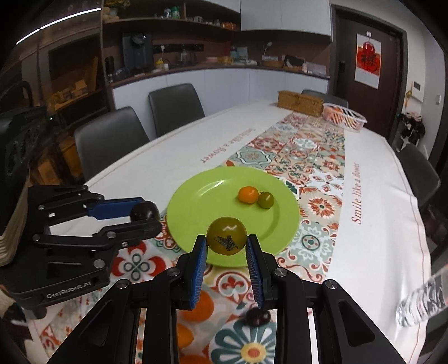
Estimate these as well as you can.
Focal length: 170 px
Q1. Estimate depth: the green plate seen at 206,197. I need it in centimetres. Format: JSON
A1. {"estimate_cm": 31.7}

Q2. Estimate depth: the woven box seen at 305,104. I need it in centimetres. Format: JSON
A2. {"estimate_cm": 76.7}

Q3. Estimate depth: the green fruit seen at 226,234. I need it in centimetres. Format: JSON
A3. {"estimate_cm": 11.1}

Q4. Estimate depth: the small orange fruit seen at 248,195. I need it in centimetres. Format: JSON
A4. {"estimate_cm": 28.9}

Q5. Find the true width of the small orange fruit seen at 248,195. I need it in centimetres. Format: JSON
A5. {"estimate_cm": 3.4}

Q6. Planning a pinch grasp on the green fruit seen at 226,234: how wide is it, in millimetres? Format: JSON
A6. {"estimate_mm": 27}

